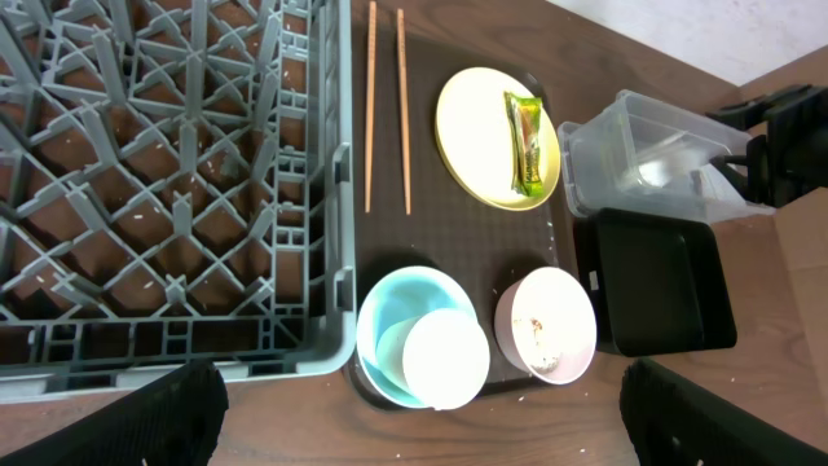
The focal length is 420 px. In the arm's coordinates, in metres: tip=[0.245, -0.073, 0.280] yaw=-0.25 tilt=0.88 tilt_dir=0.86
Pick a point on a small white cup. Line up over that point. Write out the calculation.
Small white cup: pixel (432, 347)
Where the gripper would land: (266, 371)
Gap right in the picture ≈ 0.121 m
Gap up in the picture ≈ 0.018 m
Picture right, in the arm's axes = (cos(yaw), sin(yaw)) = (cos(-0.25), sin(-0.25)) = (0.969, -0.247)
Picture up, in the arm's axes = (-sin(yaw), cos(yaw)) = (0.247, 0.969)
Move = gap right × picture right + gap up × picture up = 0.121 × (0.969, -0.247) + 0.018 × (0.247, 0.969) = (0.122, -0.012) m
Goal = tip + move = (0.245, -0.073) + (0.122, -0.012) = (0.367, -0.085) m
Length of the move = √(0.122² + (-0.012)²) = 0.123 m
Already lined up (within 0.02 m)? 0.123 ≥ 0.02, so no
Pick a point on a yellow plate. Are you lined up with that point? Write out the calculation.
Yellow plate: pixel (472, 130)
Where the gripper would land: (266, 371)
Gap right in the picture ≈ 0.221 m
Gap up in the picture ≈ 0.276 m
Picture right, in the arm's axes = (cos(yaw), sin(yaw)) = (cos(-0.25), sin(-0.25)) = (0.969, -0.247)
Picture up, in the arm's axes = (-sin(yaw), cos(yaw)) = (0.247, 0.969)
Move = gap right × picture right + gap up × picture up = 0.221 × (0.969, -0.247) + 0.276 × (0.247, 0.969) = (0.282, 0.213) m
Goal = tip + move = (0.245, -0.073) + (0.282, 0.213) = (0.527, 0.140) m
Length of the move = √(0.282² + 0.213²) = 0.353 m
Lined up (within 0.02 m)? 0.353 ≥ 0.02, so no
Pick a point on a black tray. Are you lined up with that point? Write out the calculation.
Black tray: pixel (487, 244)
Where the gripper would land: (266, 371)
Gap right in the picture ≈ 0.241 m
Gap up in the picture ≈ 0.138 m
Picture right, in the arm's axes = (cos(yaw), sin(yaw)) = (cos(-0.25), sin(-0.25)) = (0.969, -0.247)
Picture up, in the arm's axes = (-sin(yaw), cos(yaw)) = (0.247, 0.969)
Move = gap right × picture right + gap up × picture up = 0.241 × (0.969, -0.247) + 0.138 × (0.247, 0.969) = (0.268, 0.074) m
Goal = tip + move = (0.245, -0.073) + (0.268, 0.074) = (0.513, 0.001) m
Length of the move = √(0.268² + 0.074²) = 0.278 m
Lined up (within 0.02 m)? 0.278 ≥ 0.02, so no
